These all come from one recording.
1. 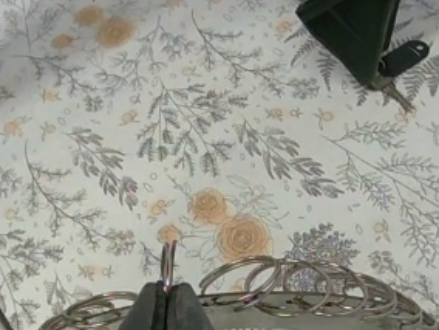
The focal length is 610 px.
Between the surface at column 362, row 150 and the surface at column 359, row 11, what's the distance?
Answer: 10.4 centimetres
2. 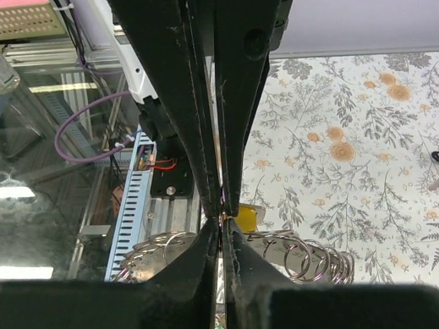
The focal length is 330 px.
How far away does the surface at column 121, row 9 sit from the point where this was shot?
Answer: 9.2 centimetres
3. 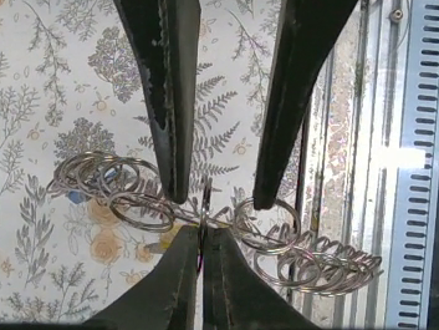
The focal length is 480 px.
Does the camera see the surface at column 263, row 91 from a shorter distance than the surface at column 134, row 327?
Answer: No
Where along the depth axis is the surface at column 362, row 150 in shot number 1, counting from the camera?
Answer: 48.6 centimetres
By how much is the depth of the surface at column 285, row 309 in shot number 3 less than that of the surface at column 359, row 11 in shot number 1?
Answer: 37.4 centimetres
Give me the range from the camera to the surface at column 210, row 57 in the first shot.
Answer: 56.2 centimetres
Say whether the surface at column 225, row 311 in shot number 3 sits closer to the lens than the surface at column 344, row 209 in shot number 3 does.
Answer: Yes
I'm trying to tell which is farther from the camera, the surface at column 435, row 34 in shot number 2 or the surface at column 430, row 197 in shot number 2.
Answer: The surface at column 435, row 34 in shot number 2
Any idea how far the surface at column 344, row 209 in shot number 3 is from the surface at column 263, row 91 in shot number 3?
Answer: 13.8 centimetres
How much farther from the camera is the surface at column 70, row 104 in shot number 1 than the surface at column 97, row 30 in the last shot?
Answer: 8.3 centimetres
